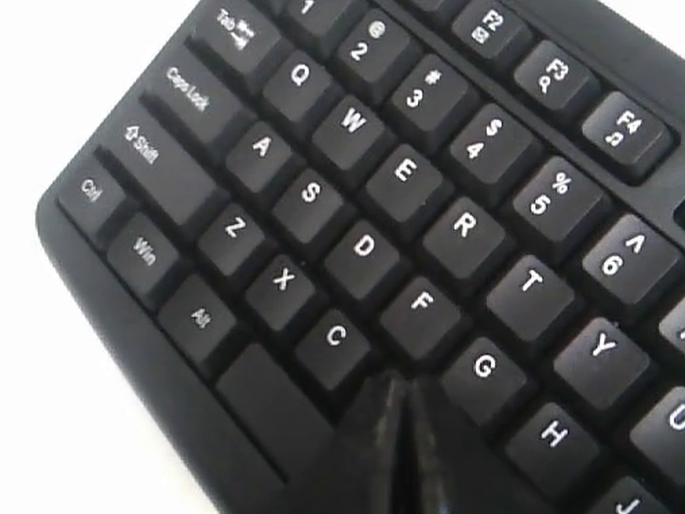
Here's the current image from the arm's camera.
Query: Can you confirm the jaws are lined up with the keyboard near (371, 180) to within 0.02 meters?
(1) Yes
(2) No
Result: (2) No
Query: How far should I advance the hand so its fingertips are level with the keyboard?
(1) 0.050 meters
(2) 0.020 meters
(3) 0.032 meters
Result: (1) 0.050 meters
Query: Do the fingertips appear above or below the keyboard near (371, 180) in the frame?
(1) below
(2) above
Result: (1) below
